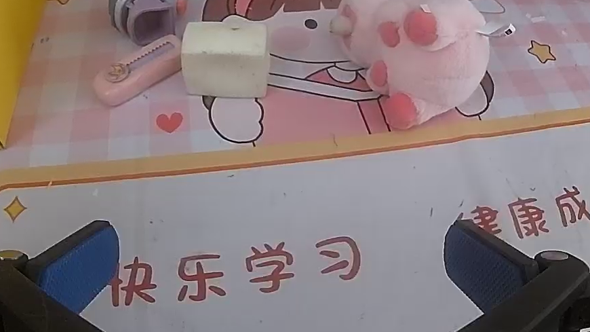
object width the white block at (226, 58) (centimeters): 5.3
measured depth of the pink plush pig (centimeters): 28.0
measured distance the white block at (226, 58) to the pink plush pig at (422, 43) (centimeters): 11.7
